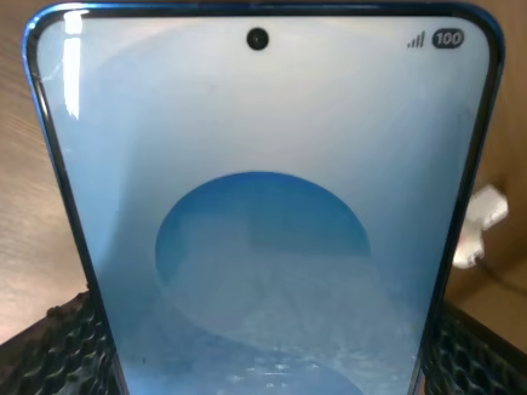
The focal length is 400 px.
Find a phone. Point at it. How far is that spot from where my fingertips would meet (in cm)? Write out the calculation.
Where the fingertips would meet: at (270, 316), depth ≈ 9.5 cm
Phone: at (264, 127), depth ≈ 6.6 cm
Forward = object depth - fingertip depth = 6.6 - 9.5 = -2.9 cm
Right of the fingertips ≈ -0.1 cm
Down from the fingertips ≈ -4.2 cm
Distance = √(forward² + right² + down²) = √((-2.9)² + (-0.1)² + (-4.2)²) = 5.1 cm
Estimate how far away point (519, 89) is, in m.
0.402
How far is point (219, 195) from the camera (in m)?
0.072
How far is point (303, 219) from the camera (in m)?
0.074
